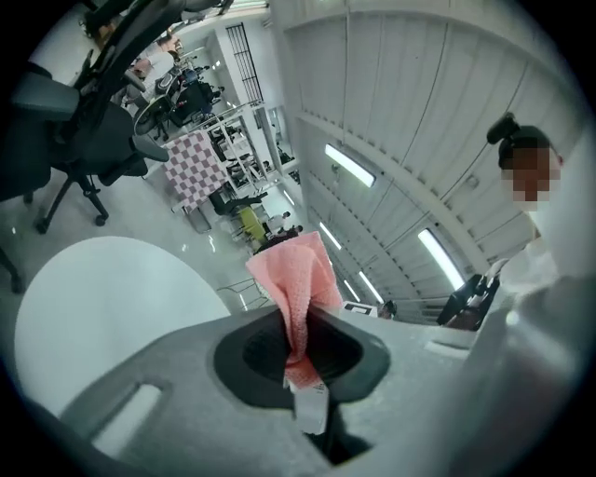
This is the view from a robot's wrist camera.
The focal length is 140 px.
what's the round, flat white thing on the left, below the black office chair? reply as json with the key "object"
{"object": "round white table"}
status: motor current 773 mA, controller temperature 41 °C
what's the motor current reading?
the motor current is 773 mA.
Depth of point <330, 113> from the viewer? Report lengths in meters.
2.101 metres.
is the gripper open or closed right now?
it looks closed, pinching what it's holding.
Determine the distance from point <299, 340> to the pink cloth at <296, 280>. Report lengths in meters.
0.044 metres.
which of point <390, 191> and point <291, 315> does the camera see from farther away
Point <390, 191>.
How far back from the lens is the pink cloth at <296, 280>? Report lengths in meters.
0.090 metres.
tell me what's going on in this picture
a gripper is holding up a pink cloth in a bright, white workshop-like room with black office chairs, a round white table, ceiling lights and a person with a blurred face on the right.
